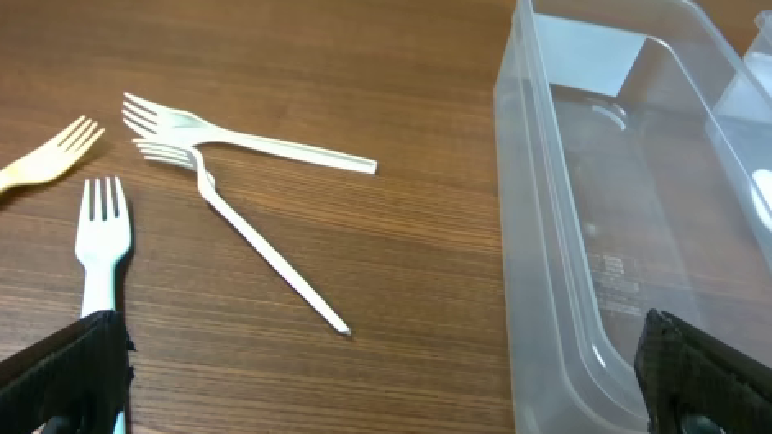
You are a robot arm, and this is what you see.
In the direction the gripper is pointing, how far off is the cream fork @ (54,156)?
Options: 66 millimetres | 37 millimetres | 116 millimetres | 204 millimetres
204 millimetres
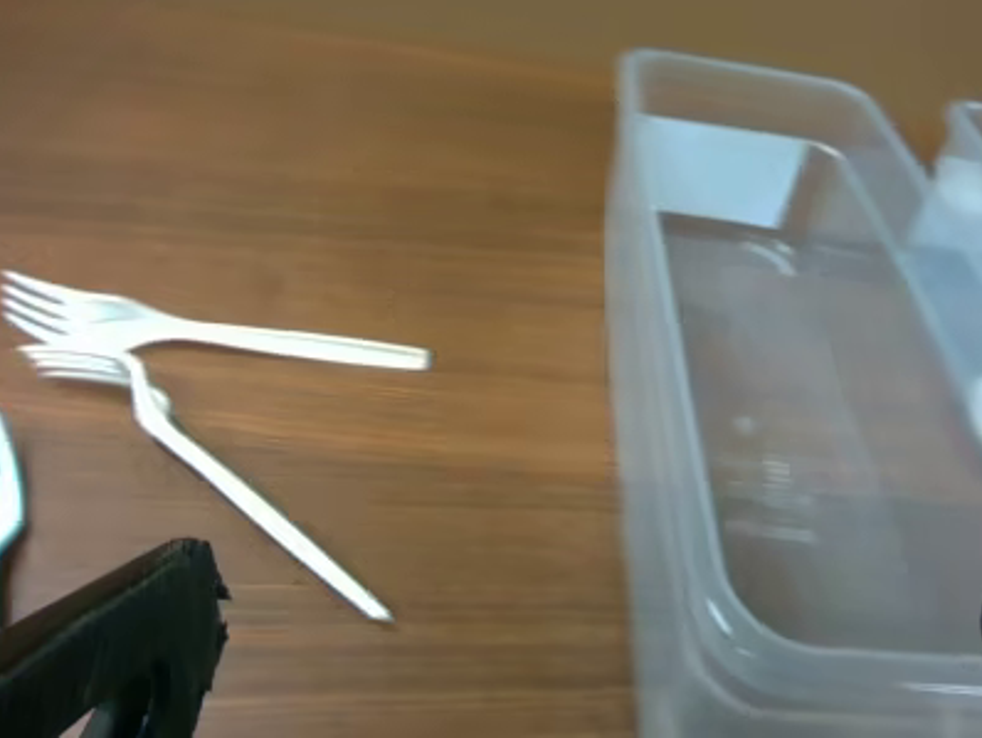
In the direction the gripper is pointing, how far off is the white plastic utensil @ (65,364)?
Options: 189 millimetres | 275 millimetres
189 millimetres
